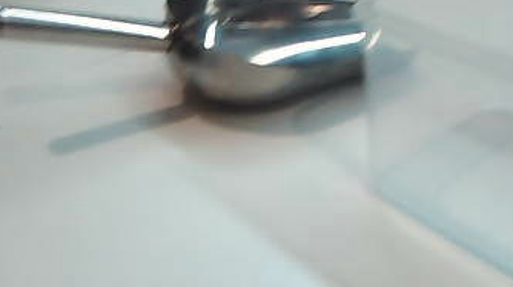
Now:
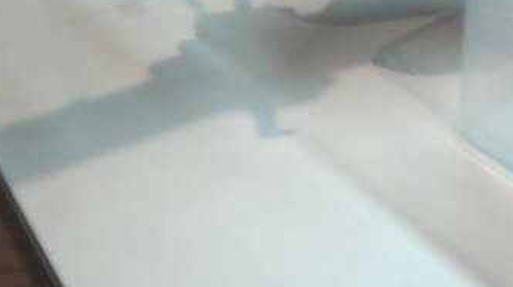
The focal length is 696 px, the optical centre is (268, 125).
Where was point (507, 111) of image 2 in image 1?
[409, 165]
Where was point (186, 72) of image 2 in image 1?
[110, 140]
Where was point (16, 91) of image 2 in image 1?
out of view
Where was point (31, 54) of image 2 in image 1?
out of view
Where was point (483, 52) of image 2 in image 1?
[382, 113]
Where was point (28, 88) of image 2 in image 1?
out of view
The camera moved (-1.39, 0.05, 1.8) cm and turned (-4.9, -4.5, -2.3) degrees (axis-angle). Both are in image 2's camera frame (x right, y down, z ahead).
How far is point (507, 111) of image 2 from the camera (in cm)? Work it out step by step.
Match in image 1: (409, 165)
Lens distortion: small
With the camera's turn undone = (409, 165) rotated by (4.9, 4.5, 2.3) degrees = (466, 112)
Shift in x = 466 − 507 = -41 px
Pixels from centre = 466 − 268 = 198 px
Depth = (focal length × move right − pixels from centre × move ahead) / shift = (696 × (-1.39) − 198 × 1.8) / (-41) = (-967.44 − 356.4) / (-41) = -1323.84 / (-41) = 32.3 cm
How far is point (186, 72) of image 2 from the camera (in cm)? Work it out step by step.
Match in image 1: (110, 140)
Lens distortion: small
With the camera's turn undone = (110, 140) rotated by (4.9, 4.5, 2.3) degrees = (167, 75)
Shift in x = 167 − 186 = -19 px
Pixels from centre = 167 − 268 = -101 px
Depth = (focal length × move right − pixels from centre × move ahead) / shift = (696 × (-1.39) − (-101) × 1.8) / (-19) = (-967.44 − (-181.8)) / (-19) = -785.64 / (-19) = 41.3 cm
